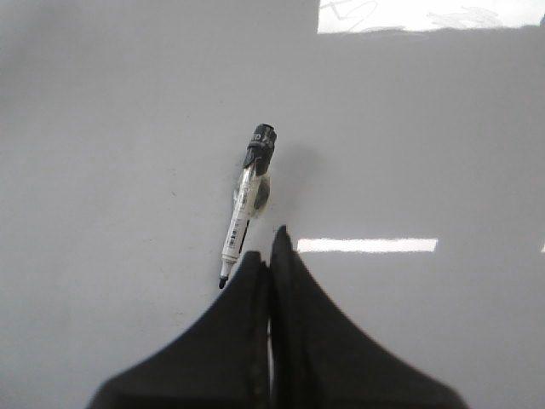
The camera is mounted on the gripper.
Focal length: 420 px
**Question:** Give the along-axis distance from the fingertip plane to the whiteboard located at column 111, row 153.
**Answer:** 0.265 meters.

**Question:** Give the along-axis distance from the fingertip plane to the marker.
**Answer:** 0.216 meters.

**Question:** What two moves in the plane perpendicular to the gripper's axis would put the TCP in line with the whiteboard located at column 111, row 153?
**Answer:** 0.139 meters to the left, 0.031 meters down.

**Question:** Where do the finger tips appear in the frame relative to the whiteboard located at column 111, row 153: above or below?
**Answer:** Below.

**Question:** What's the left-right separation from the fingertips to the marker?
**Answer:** 0.019 meters to the left.

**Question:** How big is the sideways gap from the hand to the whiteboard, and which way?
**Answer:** 0.139 meters to the left.

